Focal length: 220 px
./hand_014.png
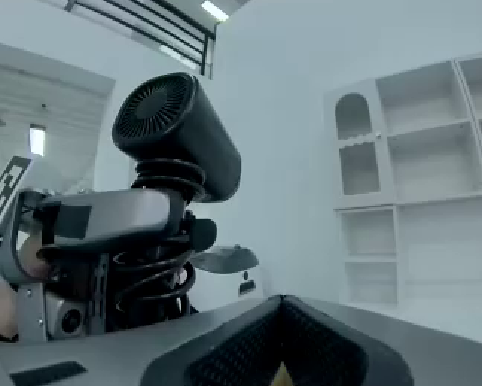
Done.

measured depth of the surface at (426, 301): 80.7 cm
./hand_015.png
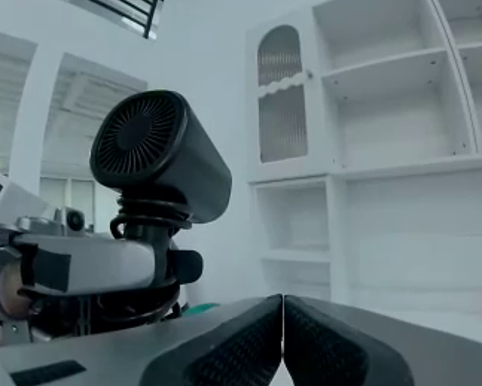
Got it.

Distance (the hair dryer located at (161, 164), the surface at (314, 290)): 90.3 cm
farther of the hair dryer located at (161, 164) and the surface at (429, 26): the surface at (429, 26)
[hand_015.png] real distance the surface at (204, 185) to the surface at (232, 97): 114.3 cm
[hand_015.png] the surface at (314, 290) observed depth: 84.8 cm
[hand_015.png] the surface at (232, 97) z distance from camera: 118.3 cm
